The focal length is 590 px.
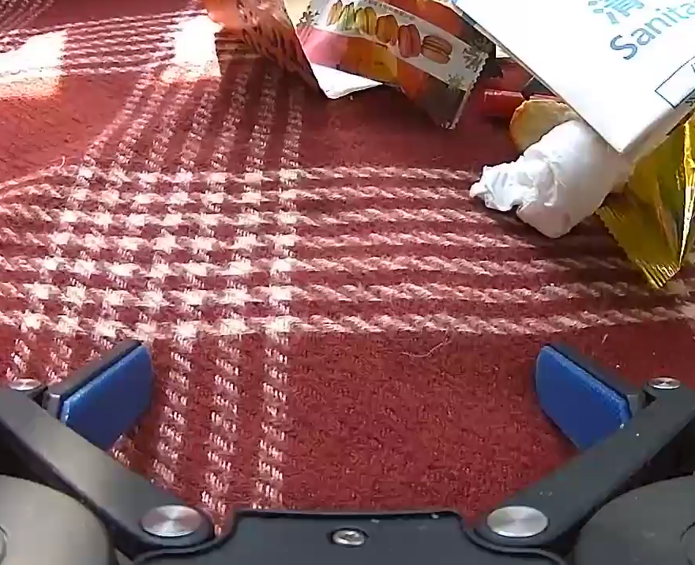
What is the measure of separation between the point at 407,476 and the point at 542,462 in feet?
0.108

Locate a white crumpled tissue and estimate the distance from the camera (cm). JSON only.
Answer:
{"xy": [557, 176], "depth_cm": 16.7}

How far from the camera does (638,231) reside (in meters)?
0.178

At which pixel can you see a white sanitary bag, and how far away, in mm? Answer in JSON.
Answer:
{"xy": [597, 34], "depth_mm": 164}

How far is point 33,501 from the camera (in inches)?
2.34

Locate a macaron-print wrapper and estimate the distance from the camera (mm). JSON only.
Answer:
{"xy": [400, 34], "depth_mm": 219}

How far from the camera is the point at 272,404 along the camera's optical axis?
0.481ft

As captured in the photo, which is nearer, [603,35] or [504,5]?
[603,35]

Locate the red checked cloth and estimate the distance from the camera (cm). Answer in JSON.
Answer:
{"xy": [194, 216], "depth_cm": 19.4}

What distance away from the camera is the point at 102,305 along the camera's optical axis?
0.552ft

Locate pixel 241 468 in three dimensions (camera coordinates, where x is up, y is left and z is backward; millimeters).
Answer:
(-45, 25, -134)

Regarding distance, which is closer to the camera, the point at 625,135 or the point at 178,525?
the point at 178,525

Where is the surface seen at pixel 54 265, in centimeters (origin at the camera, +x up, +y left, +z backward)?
(0.3, 9.6, -17.7)

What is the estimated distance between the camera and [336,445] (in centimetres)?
13.9

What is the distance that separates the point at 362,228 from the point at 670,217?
0.101 m

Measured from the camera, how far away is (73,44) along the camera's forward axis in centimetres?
29.6

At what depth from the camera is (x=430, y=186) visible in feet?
0.669

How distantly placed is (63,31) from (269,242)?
242mm

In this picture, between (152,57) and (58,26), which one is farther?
(58,26)

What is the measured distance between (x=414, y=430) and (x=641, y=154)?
0.323 ft

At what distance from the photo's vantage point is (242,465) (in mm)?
135
